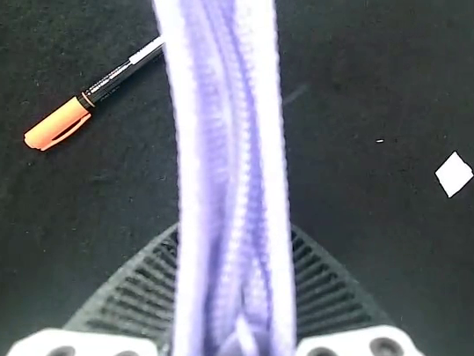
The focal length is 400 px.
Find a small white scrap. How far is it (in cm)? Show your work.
Pixel: (455, 175)
Endpoints: (442, 186), (465, 163)
Size in the image = √((465 − 442)² + (186 − 163)²) = 33 px
True size ≈ 2.2 cm
Distance = focal length × true size / size in the image = 400 × 2.2 / 33 = 26.7 cm
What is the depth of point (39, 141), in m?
0.24
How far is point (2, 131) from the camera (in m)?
0.24
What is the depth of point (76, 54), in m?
0.25
